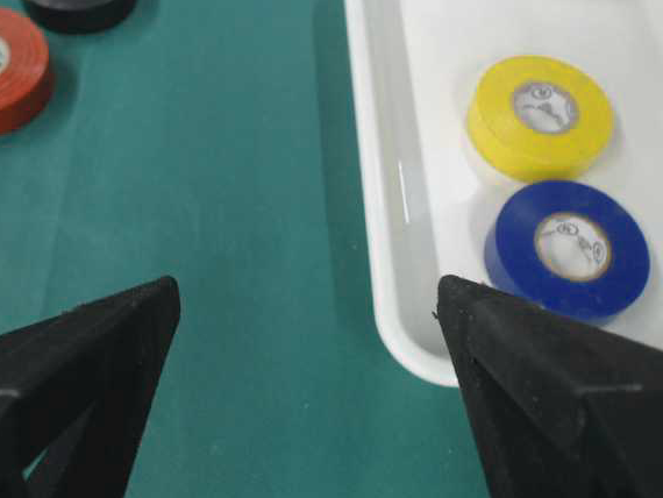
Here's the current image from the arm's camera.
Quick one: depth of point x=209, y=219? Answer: Maybe 14.2 inches.
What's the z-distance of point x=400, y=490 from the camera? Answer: Approximately 12.0 inches.
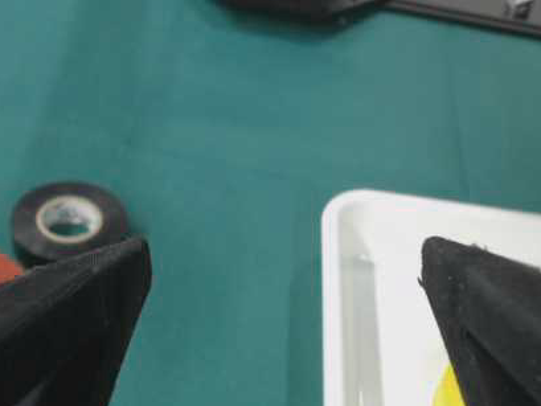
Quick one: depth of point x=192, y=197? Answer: Maybe 21.2 inches.
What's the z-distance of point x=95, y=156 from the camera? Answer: Approximately 21.6 inches.
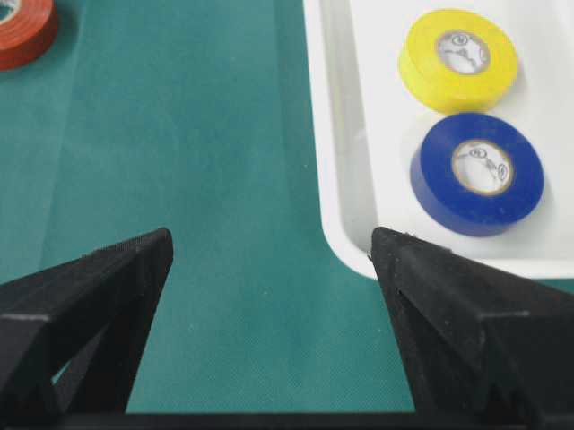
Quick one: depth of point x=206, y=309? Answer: Maybe 11.9 inches.
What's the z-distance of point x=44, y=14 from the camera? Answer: Approximately 13.6 inches.
